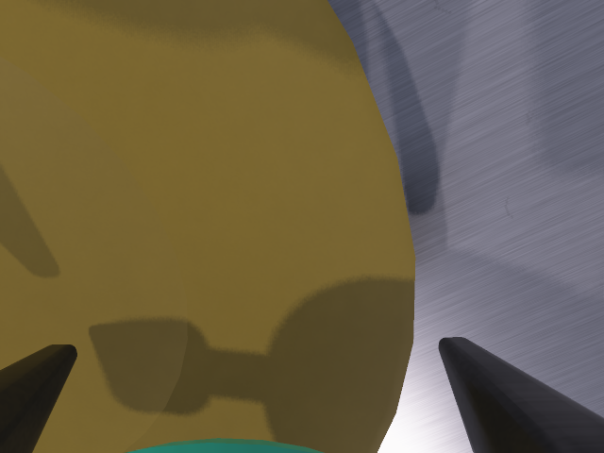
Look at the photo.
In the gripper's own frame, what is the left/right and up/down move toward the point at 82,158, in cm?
Left 4.0 cm and up 4.7 cm
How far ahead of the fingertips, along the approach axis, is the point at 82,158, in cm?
1.0 cm
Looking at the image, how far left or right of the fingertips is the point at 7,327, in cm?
Left 6.9 cm
